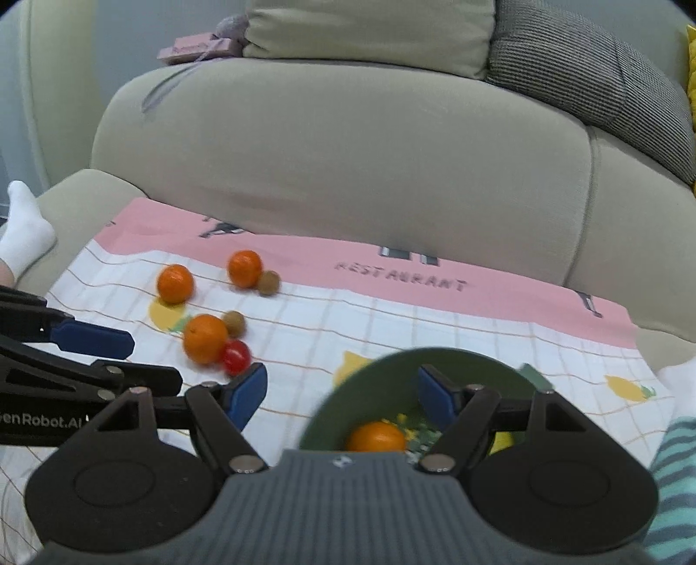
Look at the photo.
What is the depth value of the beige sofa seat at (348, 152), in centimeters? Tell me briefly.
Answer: Looking through the camera, the beige sofa seat at (348, 152) is about 43.9 cm away.
